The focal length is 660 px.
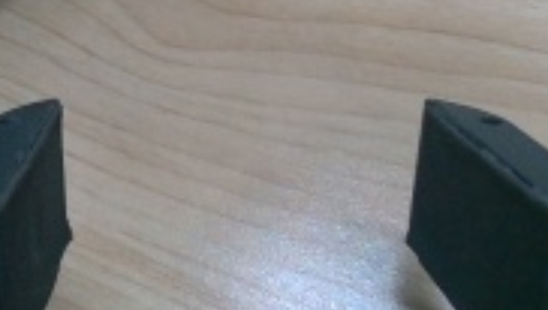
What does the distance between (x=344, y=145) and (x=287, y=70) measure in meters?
0.023

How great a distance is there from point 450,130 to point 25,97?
3.92 inches

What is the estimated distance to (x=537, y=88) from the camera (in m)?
0.140

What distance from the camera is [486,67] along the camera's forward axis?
0.144 metres

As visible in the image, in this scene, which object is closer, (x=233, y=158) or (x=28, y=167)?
(x=28, y=167)

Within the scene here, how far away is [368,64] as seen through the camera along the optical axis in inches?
5.75

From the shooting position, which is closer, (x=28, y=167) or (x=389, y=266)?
(x=28, y=167)

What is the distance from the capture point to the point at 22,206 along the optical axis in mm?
77

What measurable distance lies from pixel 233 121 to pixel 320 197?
2.5cm

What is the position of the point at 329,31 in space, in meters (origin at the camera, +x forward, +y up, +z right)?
(0.152, 0.028, 0.012)

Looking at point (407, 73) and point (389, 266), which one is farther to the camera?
point (407, 73)

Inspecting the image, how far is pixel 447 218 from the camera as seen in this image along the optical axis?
0.093m

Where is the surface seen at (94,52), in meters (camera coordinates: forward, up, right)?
(0.153, 0.025, -0.044)

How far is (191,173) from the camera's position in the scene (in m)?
0.134

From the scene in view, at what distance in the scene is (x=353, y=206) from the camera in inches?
5.07

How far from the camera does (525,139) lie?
0.088m

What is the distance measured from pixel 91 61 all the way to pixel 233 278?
6.5 centimetres

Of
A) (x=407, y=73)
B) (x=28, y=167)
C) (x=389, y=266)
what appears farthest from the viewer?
(x=407, y=73)

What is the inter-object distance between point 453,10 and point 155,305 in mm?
92

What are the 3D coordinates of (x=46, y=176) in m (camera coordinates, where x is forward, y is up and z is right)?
(0.088, -0.003, -0.032)

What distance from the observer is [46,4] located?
0.163 meters

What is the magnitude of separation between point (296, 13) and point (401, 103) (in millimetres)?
34

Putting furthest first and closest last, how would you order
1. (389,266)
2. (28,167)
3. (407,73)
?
(407,73)
(389,266)
(28,167)
